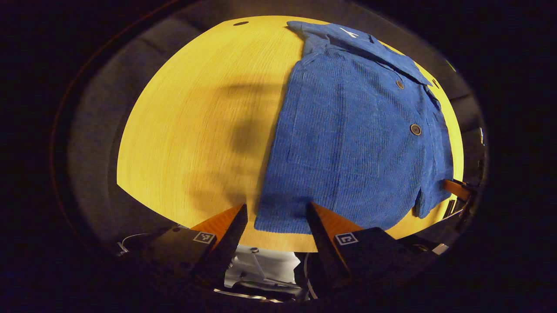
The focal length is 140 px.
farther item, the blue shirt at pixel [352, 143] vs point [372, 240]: the blue shirt at pixel [352, 143]
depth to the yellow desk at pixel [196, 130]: 6.5 in
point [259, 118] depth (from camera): 6.4 in
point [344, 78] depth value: 6.2 in
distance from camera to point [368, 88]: 6.2 in
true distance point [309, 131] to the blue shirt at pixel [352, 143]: 2.2 in
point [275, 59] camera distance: 6.9 in
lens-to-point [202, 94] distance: 6.8 in
